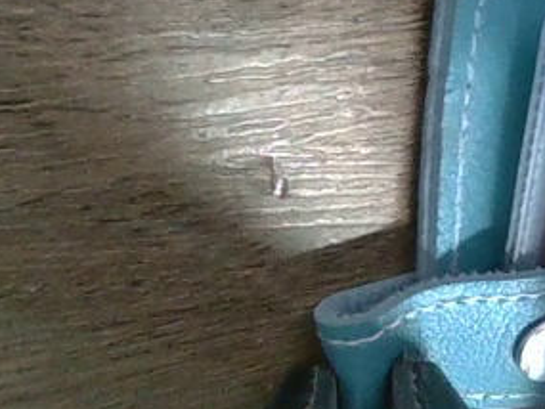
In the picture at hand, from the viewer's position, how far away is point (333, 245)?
8.9 centimetres

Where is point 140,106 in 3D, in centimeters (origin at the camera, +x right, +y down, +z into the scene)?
(-1.2, -0.9, 7.0)

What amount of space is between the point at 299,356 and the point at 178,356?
0.64 inches

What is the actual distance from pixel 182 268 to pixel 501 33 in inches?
1.67

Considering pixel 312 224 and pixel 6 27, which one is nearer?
pixel 6 27

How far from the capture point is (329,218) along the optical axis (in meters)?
0.086

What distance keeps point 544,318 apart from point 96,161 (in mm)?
54

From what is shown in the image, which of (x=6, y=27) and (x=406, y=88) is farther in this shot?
(x=406, y=88)

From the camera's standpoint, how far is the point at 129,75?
0.224 feet

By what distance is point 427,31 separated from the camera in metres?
0.080

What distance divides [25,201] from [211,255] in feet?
0.066

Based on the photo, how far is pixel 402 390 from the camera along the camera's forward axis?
85 millimetres

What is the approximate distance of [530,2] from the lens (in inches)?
3.07

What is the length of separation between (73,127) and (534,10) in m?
0.050

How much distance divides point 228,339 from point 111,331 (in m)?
0.014

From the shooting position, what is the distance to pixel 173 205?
7.7cm

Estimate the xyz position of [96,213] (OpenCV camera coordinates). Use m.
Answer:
(-0.016, 0.001, 0.074)

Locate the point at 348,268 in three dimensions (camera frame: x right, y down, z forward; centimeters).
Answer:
(0.9, 0.8, 9.1)

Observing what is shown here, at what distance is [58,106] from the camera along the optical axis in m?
0.067

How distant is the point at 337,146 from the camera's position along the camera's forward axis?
8.2 centimetres
